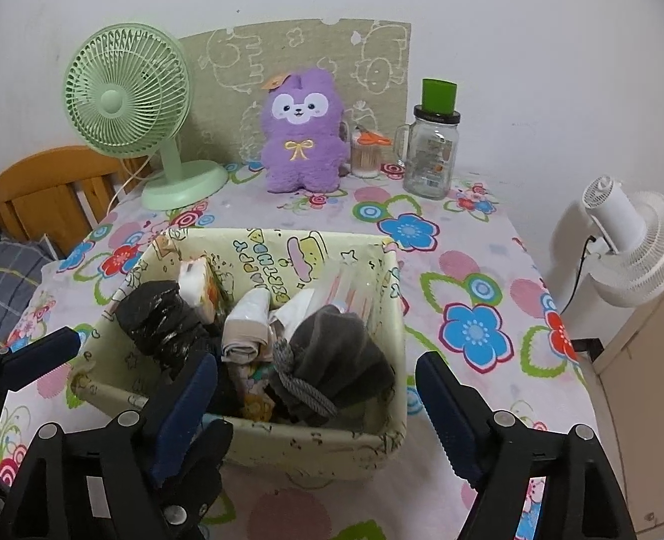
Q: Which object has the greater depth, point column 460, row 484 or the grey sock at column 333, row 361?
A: point column 460, row 484
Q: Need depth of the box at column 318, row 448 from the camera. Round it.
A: 5 inches
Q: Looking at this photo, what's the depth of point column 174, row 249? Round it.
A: 9 inches
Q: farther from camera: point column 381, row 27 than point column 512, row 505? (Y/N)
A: Y
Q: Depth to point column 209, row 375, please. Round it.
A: 4 inches
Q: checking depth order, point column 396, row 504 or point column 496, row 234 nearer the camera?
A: point column 396, row 504
